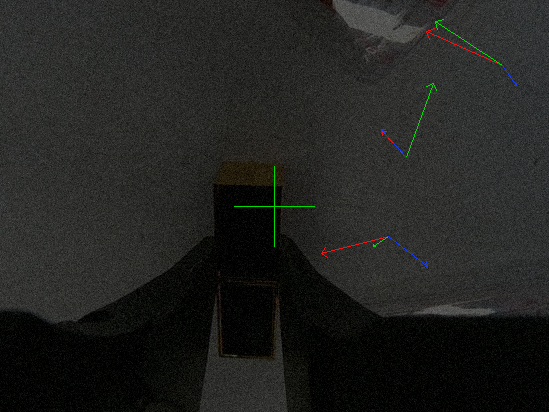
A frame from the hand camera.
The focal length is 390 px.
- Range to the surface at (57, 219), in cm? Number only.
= 15.5
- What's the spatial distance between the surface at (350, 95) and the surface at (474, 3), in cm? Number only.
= 4.6
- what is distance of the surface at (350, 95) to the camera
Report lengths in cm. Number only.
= 13.2
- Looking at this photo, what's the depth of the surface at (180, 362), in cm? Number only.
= 8.2
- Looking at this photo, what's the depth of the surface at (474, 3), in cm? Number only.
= 12.0
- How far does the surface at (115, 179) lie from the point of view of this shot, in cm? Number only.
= 14.7
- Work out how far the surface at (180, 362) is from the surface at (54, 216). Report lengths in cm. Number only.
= 10.4
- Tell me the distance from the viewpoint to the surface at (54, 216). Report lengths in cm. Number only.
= 15.4
